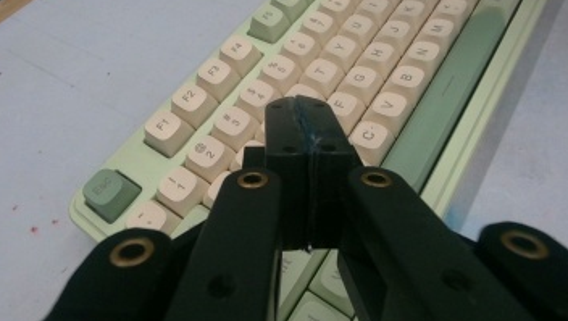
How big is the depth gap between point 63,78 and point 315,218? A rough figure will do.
The gap is 0.17 metres.
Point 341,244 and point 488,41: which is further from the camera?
Point 488,41 sits farther back.
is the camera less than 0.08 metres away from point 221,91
No.
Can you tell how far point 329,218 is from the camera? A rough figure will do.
0.09 metres or so.
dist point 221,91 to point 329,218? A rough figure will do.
Around 0.11 metres.
